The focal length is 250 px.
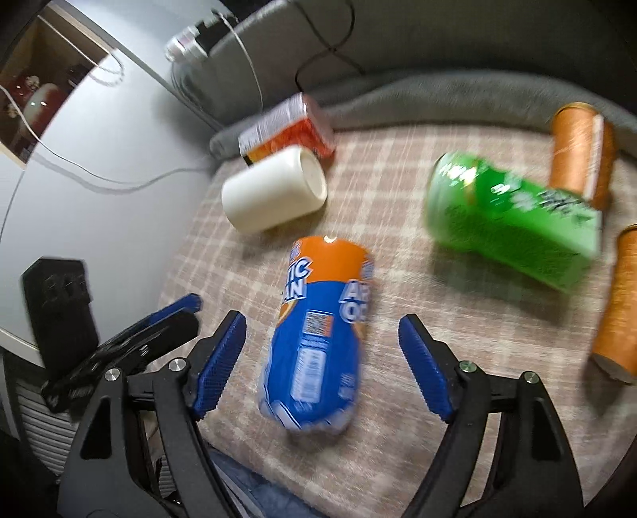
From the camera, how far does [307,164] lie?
0.227 meters

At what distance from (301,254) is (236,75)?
34.8 cm

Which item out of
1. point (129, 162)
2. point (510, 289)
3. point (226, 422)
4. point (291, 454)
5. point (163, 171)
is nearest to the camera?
point (510, 289)

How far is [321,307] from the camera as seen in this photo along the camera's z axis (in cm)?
14.1

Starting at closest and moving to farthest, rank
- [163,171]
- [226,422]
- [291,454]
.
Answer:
[291,454]
[226,422]
[163,171]

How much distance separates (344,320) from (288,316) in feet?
0.112

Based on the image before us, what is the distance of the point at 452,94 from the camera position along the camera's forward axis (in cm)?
18.6

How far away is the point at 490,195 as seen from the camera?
110 millimetres

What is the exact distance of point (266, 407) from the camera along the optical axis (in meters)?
0.126

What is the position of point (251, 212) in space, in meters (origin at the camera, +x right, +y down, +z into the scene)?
(-0.069, -0.039, 0.240)

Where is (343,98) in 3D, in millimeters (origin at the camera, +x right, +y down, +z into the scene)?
(30, -196, 268)

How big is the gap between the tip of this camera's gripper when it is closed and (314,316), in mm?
11

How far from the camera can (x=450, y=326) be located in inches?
5.81

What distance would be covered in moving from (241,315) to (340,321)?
0.192 ft

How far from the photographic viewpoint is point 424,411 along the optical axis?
0.422 ft

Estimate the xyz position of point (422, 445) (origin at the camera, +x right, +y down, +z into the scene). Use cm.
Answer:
(6.9, 13.1, 11.6)

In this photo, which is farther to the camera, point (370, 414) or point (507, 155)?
point (507, 155)

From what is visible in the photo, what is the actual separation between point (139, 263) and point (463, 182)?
53.8 cm

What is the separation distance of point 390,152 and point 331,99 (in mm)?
116

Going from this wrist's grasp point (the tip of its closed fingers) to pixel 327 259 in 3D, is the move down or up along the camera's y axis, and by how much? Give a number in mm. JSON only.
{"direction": "up", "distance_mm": 31}

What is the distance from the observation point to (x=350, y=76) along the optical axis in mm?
259

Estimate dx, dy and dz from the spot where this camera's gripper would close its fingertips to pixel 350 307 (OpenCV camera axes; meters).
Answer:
(0.017, -0.003, 0.016)

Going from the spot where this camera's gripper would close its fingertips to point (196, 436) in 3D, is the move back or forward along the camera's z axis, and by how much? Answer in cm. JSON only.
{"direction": "back", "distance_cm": 8.4}

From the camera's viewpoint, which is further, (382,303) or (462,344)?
(382,303)

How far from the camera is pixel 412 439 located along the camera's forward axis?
4.81 inches

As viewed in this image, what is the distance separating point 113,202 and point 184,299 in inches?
13.44

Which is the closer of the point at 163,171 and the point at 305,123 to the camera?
the point at 305,123
